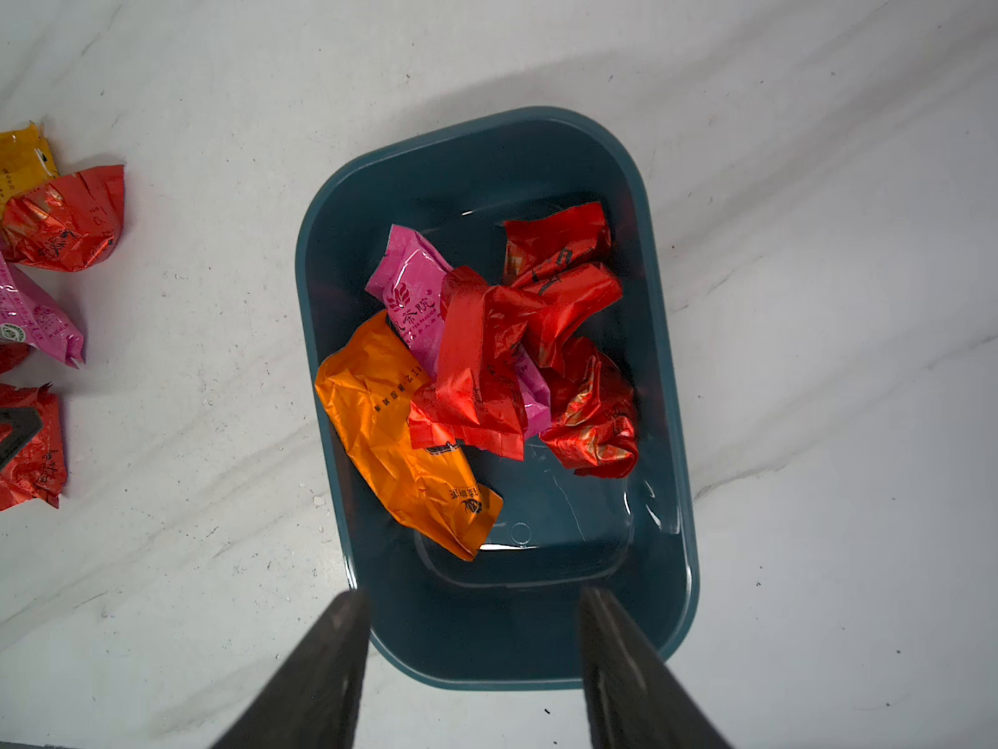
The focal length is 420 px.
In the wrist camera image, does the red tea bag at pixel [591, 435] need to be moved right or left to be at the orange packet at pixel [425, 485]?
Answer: left
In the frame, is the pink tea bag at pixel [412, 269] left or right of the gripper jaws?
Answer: left
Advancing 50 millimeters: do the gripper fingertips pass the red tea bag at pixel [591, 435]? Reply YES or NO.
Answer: NO
